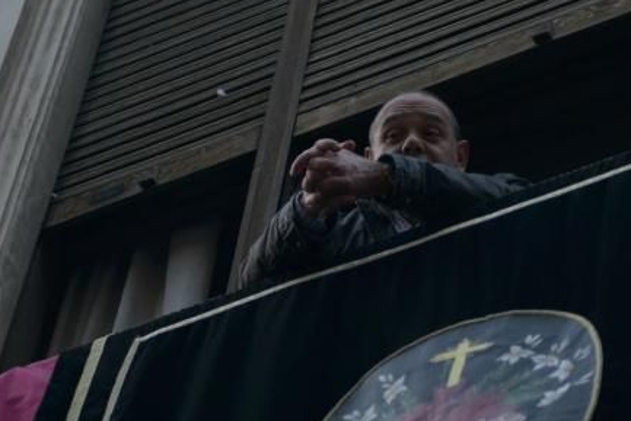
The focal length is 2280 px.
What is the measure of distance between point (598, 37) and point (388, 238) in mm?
1402

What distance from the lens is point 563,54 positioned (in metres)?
7.20

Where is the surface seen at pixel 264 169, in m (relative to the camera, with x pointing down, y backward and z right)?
(-0.13, -7.42, -0.16)

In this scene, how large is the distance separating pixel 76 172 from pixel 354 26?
43.2 inches

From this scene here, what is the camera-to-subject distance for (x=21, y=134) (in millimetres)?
7979

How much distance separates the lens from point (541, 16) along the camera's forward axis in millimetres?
7280

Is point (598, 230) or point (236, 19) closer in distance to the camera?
point (598, 230)

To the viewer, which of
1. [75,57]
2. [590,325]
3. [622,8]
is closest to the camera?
[590,325]

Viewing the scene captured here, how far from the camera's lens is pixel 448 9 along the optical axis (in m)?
7.61

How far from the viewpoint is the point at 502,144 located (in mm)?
7465

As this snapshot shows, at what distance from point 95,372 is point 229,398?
1.83 ft

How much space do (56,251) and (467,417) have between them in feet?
9.39

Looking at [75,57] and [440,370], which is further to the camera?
[75,57]

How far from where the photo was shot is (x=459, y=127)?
7253mm

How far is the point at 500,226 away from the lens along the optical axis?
5802 millimetres

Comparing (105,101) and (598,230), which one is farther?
(105,101)

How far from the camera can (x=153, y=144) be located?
7.94 m

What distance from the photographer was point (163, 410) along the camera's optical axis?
600cm

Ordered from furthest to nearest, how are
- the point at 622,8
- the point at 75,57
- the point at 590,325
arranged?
the point at 75,57 > the point at 622,8 > the point at 590,325

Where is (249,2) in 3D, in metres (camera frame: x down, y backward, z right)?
(-0.75, -8.34, -0.24)

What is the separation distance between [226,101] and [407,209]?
201 centimetres

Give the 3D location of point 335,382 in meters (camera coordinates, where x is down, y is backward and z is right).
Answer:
(0.43, -5.69, 0.05)

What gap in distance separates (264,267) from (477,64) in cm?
139
